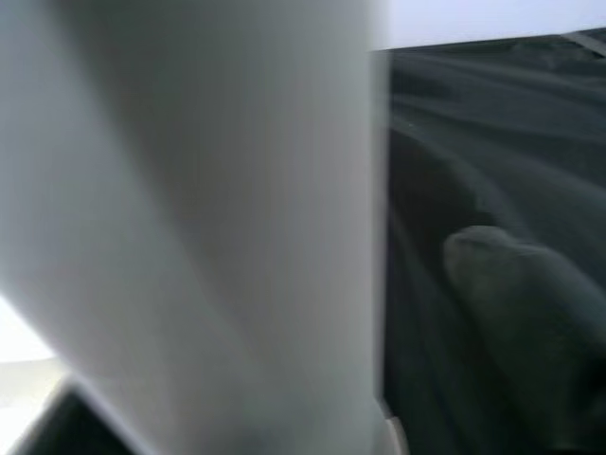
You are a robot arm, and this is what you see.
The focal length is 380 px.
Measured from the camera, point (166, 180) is 0.10 m away.
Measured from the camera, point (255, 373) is 0.12 m away.
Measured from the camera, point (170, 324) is 0.11 m away.
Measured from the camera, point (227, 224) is 0.10 m away.
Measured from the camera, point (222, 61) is 0.10 m away.
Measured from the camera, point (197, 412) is 0.12 m away.
